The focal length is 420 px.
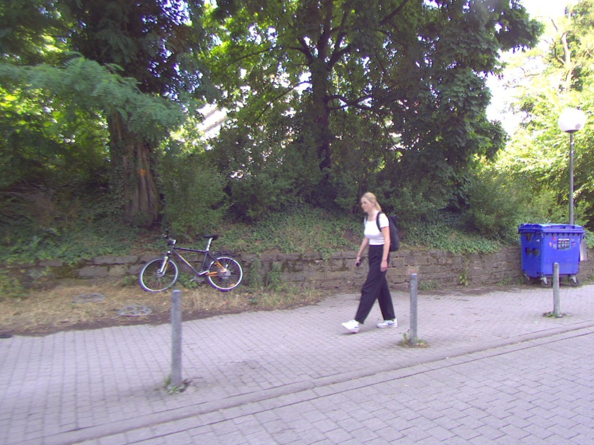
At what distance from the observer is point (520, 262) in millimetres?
9419

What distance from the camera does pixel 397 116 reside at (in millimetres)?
9699

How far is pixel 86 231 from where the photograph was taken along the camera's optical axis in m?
7.50

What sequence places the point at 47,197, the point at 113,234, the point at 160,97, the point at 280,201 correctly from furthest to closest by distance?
the point at 280,201, the point at 47,197, the point at 113,234, the point at 160,97

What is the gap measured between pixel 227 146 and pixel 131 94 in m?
3.31

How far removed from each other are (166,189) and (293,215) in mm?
2677

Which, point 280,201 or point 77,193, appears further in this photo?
point 280,201

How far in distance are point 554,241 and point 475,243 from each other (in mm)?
1712

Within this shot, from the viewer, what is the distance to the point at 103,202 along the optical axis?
27.1 ft

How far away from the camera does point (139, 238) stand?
749 centimetres

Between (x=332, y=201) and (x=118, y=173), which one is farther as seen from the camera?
(x=332, y=201)

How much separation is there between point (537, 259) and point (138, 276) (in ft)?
26.4

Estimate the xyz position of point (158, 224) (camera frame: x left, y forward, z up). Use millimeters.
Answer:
(2596, 8131, -27)

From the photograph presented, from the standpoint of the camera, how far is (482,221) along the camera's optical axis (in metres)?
9.79

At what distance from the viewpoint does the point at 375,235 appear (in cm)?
555

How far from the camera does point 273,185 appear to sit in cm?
894

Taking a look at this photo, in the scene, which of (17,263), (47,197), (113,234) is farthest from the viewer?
(47,197)

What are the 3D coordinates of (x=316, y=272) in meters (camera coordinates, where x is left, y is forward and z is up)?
(-0.38, 8.11, -0.91)

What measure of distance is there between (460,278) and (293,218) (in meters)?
3.85

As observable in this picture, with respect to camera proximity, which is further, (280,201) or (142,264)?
(280,201)

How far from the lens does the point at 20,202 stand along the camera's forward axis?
7878 mm

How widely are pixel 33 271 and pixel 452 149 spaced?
326 inches

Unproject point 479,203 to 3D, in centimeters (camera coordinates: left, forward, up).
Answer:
(-425, 965, 42)
